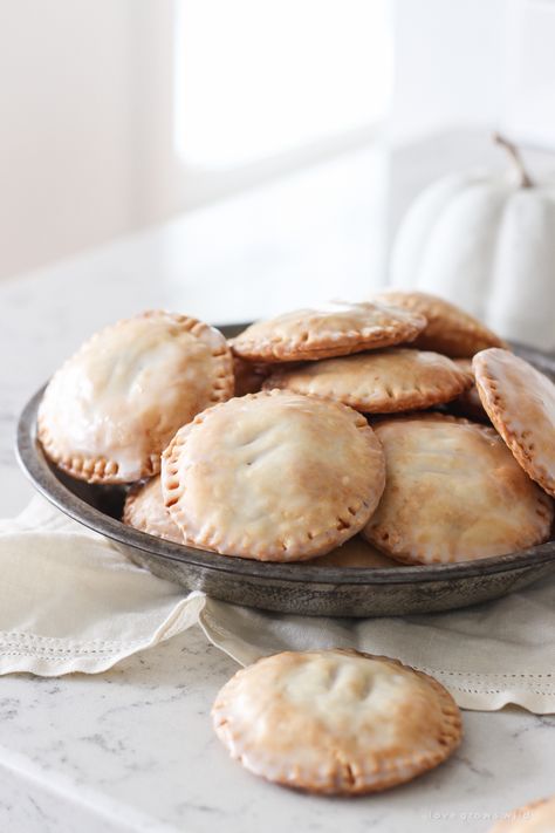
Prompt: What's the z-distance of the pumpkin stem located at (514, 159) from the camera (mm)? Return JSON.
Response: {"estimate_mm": 1058}

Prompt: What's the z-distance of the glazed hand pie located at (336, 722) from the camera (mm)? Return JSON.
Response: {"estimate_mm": 626}

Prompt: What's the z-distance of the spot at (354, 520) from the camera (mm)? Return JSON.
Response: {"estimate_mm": 683}

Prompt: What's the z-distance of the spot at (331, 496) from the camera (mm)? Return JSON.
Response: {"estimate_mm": 685}

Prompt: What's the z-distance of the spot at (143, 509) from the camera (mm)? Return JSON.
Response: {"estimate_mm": 738}

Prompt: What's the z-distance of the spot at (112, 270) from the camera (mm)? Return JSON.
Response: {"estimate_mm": 1212}

